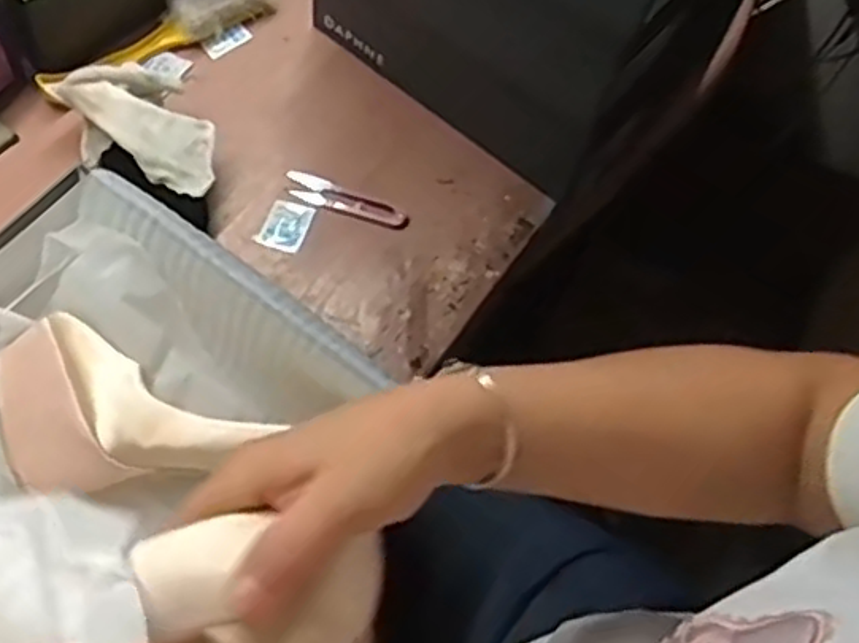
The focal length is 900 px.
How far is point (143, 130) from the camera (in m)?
0.702
